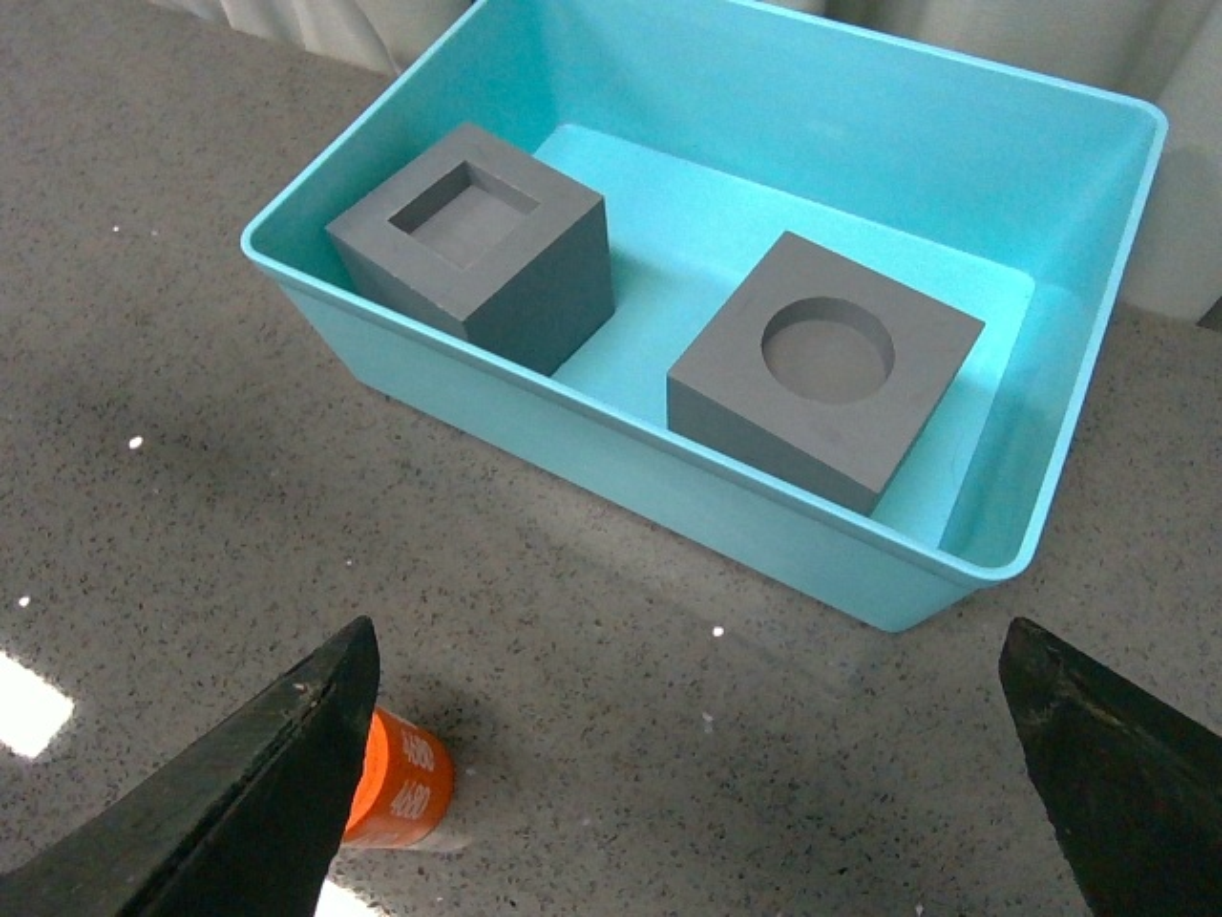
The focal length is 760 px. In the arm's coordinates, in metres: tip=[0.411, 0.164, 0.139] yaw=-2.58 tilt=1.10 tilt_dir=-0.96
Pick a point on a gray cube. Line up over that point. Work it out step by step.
Gray cube: pixel (482, 243)
Going straight down, the gripper lands at: (675, 845)
Offset right in the picture ≈ -0.081 m
Offset up in the picture ≈ 0.238 m
Picture right, in the arm's axes = (cos(yaw), sin(yaw)) = (cos(-2.58), sin(-2.58)) = (-0.846, -0.533)
Picture up, in the arm's axes = (-sin(yaw), cos(yaw)) = (0.533, -0.846)
Move = offset right * picture right + offset up * picture up = -0.081 * (-0.846, -0.533) + 0.238 * (0.533, -0.846) = (0.195, -0.158) m
Goal = tip + move = (0.411, 0.164) + (0.195, -0.158) = (0.606, 0.006) m
Distance to move = sqrt(0.195^2 + (-0.158)^2) = 0.251 m
Lined up already (within 0.02 m)? 0.251 >= 0.02, so no
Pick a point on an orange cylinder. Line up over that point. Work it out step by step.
Orange cylinder: pixel (401, 801)
Going straight down, the gripper lands at: (675, 845)
Offset right in the picture ≈ -0.090 m
Offset up in the picture ≈ 0.006 m
Picture right, in the arm's axes = (cos(yaw), sin(yaw)) = (cos(-2.58), sin(-2.58)) = (-0.846, -0.533)
Picture up, in the arm's axes = (-sin(yaw), cos(yaw)) = (0.533, -0.846)
Move = offset right * picture right + offset up * picture up = -0.090 * (-0.846, -0.533) + 0.006 * (0.533, -0.846) = (0.079, 0.043) m
Goal = tip + move = (0.411, 0.164) + (0.079, 0.043) = (0.490, 0.207) m
Distance to move = sqrt(0.079^2 + 0.043^2) = 0.090 m
Lined up already (within 0.02 m)? 0.090 >= 0.02, so no
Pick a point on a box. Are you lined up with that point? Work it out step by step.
Box: pixel (728, 123)
Going straight down, the gripper lands at: (675, 845)
Offset right in the picture ≈ 0.041 m
Offset up in the picture ≈ 0.356 m
Picture right, in the arm's axes = (cos(yaw), sin(yaw)) = (cos(-2.58), sin(-2.58)) = (-0.846, -0.533)
Picture up, in the arm's axes = (-sin(yaw), cos(yaw)) = (0.533, -0.846)
Move = offset right * picture right + offset up * picture up = 0.041 * (-0.846, -0.533) + 0.356 * (0.533, -0.846) = (0.155, -0.323) m
Goal = tip + move = (0.411, 0.164) + (0.155, -0.323) = (0.566, -0.159) m
Distance to move = sqrt(0.155^2 + (-0.323)^2) = 0.358 m
Lined up (within 0.02 m)? 0.358 >= 0.02, so no
